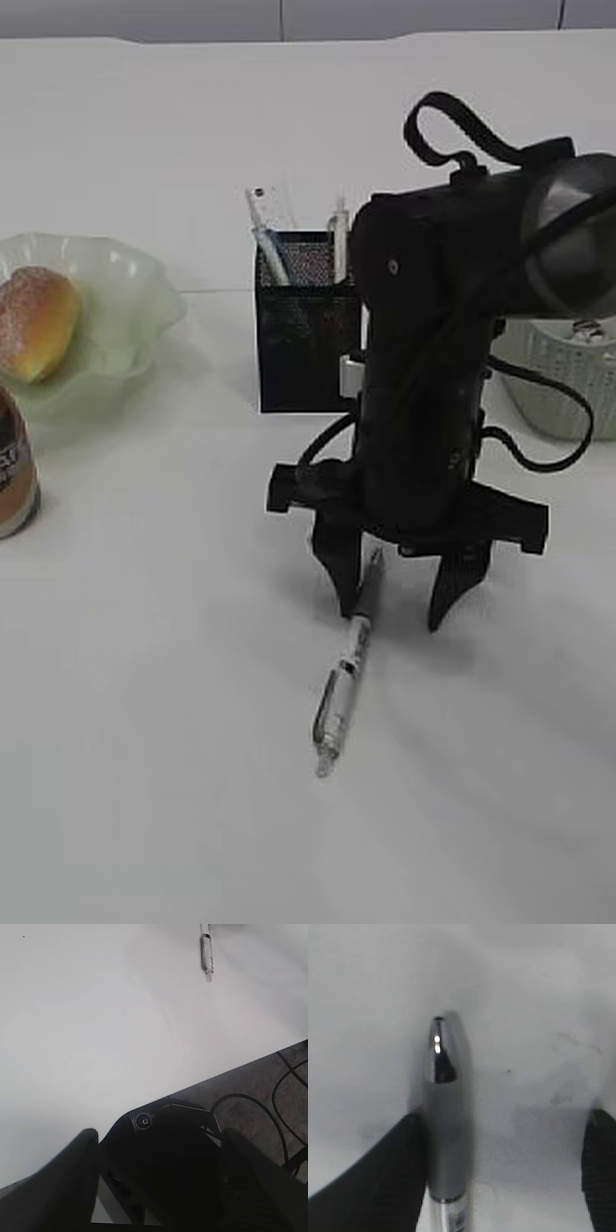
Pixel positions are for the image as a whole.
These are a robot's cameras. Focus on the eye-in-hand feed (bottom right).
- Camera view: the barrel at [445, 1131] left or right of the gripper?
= left
